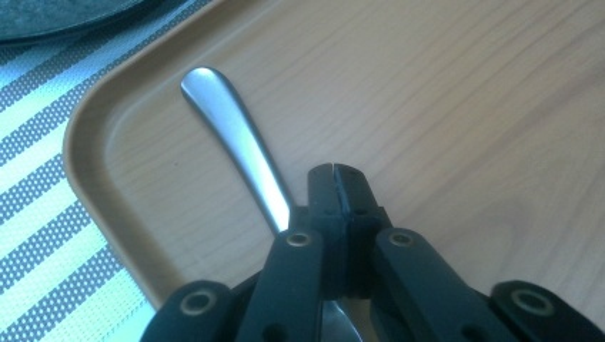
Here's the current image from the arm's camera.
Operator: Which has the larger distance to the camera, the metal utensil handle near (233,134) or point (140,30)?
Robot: point (140,30)
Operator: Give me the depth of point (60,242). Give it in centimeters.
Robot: 11.5 cm
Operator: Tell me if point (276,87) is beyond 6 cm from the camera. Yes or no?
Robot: yes
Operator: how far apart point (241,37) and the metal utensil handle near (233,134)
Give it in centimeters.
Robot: 4.8 cm
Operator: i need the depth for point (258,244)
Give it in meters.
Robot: 0.112 m
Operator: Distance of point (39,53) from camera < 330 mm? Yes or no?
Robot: yes
